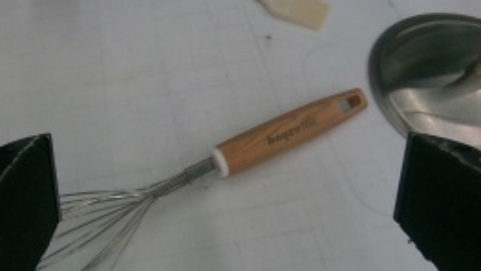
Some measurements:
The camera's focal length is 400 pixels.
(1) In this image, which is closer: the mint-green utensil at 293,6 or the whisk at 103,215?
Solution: The whisk sits closer.
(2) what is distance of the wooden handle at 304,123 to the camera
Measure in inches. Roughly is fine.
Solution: That's 10in.
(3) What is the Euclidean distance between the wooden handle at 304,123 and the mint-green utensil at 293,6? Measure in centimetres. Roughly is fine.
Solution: About 12cm apart.
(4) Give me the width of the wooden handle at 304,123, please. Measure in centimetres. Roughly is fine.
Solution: The wooden handle at 304,123: about 2cm.
